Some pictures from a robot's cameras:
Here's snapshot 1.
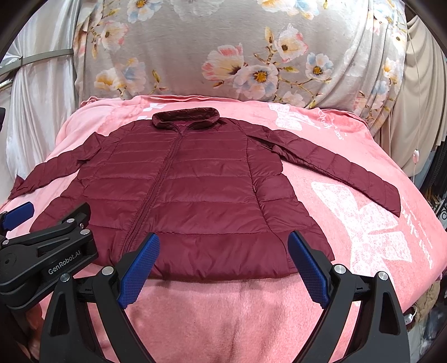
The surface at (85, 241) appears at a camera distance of 75 mm.
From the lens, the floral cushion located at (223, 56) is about 564 mm away.
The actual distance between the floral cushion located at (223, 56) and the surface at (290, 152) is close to 511 mm.
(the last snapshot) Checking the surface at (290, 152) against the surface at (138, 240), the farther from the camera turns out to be the surface at (290, 152).
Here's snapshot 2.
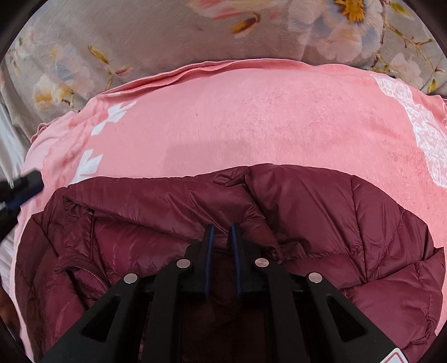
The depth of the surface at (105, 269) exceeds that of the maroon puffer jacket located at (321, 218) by 24 mm.
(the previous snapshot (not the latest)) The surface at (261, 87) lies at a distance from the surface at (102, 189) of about 767 mm.
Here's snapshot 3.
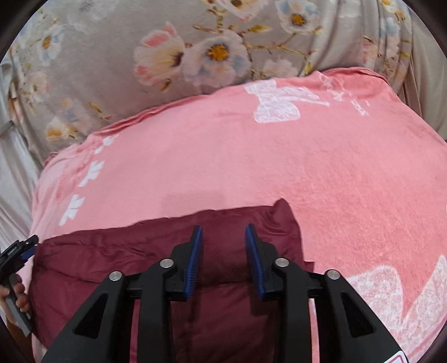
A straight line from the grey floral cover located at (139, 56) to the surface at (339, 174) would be 562 mm long.
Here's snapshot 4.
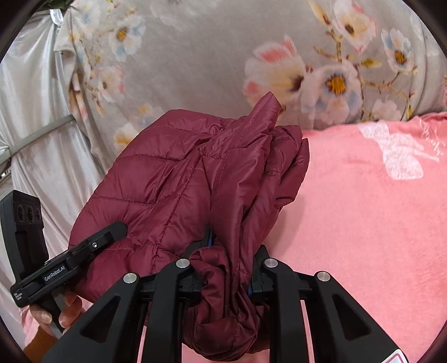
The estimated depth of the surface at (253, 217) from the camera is 81 mm.
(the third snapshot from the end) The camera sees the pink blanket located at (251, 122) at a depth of 170 mm.
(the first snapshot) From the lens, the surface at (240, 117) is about 622 mm away.
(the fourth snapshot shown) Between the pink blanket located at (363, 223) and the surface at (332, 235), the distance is 55 mm.
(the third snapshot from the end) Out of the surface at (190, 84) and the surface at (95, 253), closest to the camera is the surface at (95, 253).
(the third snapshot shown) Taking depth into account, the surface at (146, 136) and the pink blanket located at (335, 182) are 471 mm apart.
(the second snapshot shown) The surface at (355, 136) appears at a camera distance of 135 mm.
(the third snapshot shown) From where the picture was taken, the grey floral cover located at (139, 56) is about 348 mm away.
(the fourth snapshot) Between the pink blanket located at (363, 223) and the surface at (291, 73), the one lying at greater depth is the surface at (291, 73).
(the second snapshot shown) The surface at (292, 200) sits 101 mm from the camera.
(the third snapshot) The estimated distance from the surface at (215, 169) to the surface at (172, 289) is 233 mm.
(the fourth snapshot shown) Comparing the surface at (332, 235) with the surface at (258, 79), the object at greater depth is the surface at (258, 79).
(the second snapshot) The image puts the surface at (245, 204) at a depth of 112 mm.
